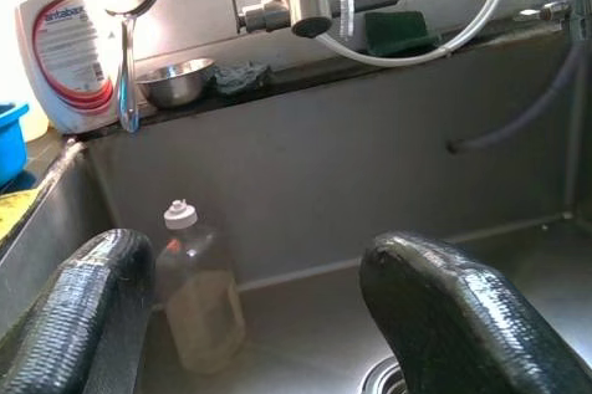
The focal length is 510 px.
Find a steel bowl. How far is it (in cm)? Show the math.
Location: (174, 85)
Edge pixels: (143, 93), (211, 76)
Apparent size = sqrt((211 - 143)^2 + (93 - 76)^2) = 70 px
Physical size: about 7.1 cm
Depth = focal length * physical size / apparent size = 510 * 7.1 / 70 = 51.7 cm
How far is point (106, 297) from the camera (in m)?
0.069
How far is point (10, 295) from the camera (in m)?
0.292
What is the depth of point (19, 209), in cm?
34.4
